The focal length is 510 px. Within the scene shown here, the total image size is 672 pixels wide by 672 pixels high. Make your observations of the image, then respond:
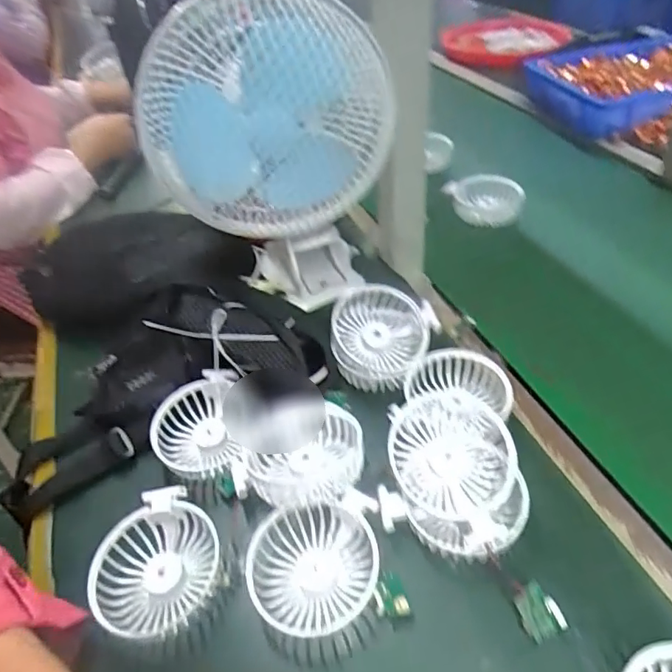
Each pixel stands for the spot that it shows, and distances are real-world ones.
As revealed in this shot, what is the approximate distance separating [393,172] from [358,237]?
0.400ft

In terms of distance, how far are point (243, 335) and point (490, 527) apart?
0.250 metres

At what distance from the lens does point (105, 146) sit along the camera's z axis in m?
0.947

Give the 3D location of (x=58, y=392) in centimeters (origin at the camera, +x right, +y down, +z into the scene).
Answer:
(-28.7, 5.8, 54.0)

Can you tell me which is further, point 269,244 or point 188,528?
point 269,244

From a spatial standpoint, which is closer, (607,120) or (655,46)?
(607,120)

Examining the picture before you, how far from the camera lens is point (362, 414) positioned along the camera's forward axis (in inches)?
18.96

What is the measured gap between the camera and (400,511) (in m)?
0.381

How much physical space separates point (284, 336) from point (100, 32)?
1459 mm

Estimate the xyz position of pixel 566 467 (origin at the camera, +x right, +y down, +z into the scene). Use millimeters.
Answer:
(187, 105, 416)

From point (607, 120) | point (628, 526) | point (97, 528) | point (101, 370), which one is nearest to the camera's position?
point (628, 526)

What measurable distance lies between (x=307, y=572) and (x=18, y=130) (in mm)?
768

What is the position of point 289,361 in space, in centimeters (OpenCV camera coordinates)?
(-4.2, 2.3, 47.0)

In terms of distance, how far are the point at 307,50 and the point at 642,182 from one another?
578mm

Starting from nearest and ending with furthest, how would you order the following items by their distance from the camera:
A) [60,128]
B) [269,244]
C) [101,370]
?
[101,370] < [269,244] < [60,128]

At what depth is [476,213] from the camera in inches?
26.38

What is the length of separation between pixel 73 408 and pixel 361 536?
32.2cm

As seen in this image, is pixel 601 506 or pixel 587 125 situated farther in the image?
pixel 587 125

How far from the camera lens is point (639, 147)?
2.506 ft

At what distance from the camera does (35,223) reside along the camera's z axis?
0.740 metres

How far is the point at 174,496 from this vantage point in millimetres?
404

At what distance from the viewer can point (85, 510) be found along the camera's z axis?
430 mm

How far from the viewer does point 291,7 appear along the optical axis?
1.223ft
